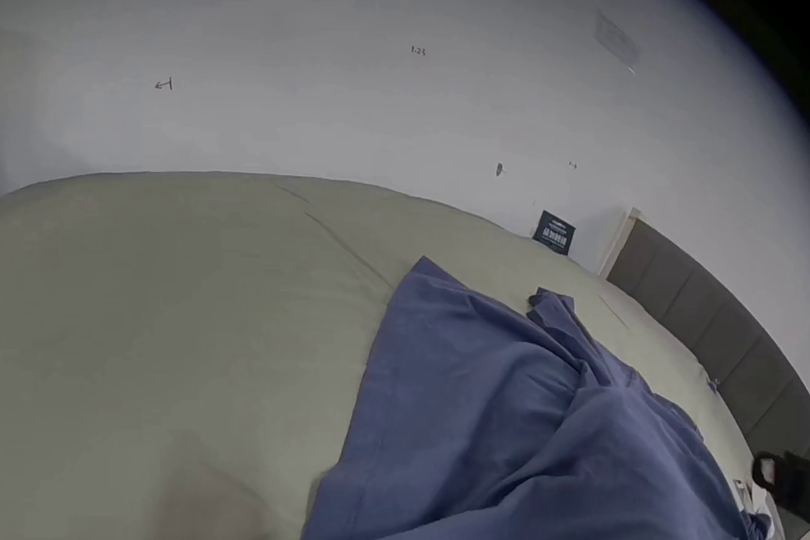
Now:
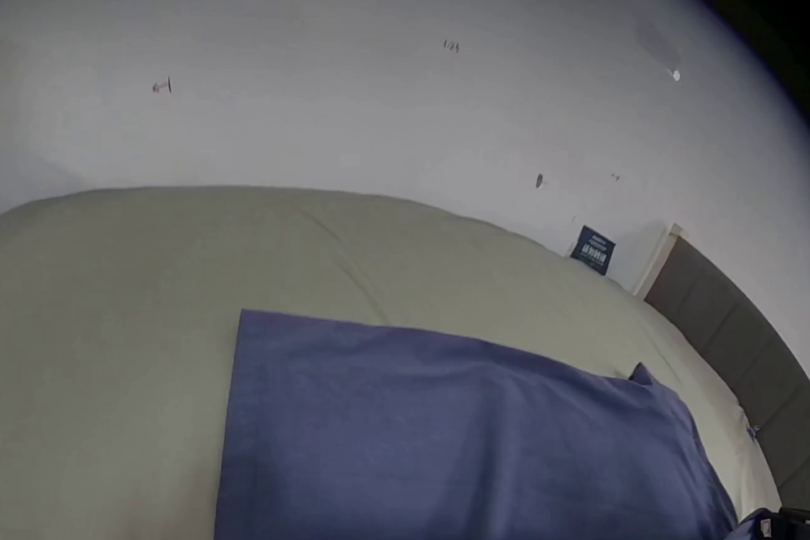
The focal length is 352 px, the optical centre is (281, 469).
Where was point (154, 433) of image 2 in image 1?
[165, 284]
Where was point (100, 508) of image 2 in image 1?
[123, 317]
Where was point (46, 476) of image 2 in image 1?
[80, 308]
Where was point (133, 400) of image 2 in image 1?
[149, 271]
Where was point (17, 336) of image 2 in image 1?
[49, 251]
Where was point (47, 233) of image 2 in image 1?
[60, 200]
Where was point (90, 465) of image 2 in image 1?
[116, 300]
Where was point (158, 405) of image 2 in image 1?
[168, 272]
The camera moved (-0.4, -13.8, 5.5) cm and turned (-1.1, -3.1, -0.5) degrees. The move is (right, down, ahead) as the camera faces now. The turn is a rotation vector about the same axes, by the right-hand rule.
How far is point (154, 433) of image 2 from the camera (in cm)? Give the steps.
Same point in image 1: (165, 284)
Lens distortion: too large to triangulate
Estimated depth: about 20.5 cm
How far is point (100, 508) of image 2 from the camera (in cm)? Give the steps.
Same point in image 1: (123, 317)
Lens distortion: too large to triangulate
Estimated depth: about 17.5 cm
